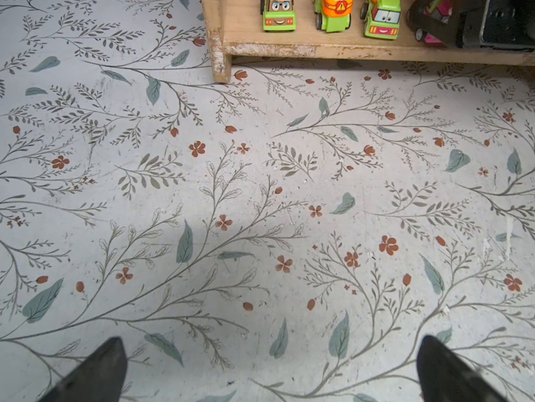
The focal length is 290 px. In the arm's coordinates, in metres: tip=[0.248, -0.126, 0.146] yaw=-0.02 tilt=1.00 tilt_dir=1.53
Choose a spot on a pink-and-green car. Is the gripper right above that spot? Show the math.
Pink-and-green car: at (277, 2)
Going straight down, the gripper lands at: (261, 364)
Error right in the picture ≈ 0.010 m
Error up in the picture ≈ 0.251 m
Picture right, in the arm's axes = (cos(yaw), sin(yaw)) = (cos(-0.02), sin(-0.02)) = (1.000, -0.020)
Picture up, in the arm's axes = (-sin(yaw), cos(yaw)) = (0.020, 1.000)
Move = error right × picture right + error up × picture up = 0.010 × (1.000, -0.020) + 0.251 × (0.020, 1.000) = (0.015, 0.251) m
New position = tip + move = (0.248, -0.126) + (0.015, 0.251) = (0.263, 0.125) m
Length of the move = √(0.015² + 0.251²) = 0.251 m
Lined up (within 0.02 m)? 0.251 ≥ 0.02, so no
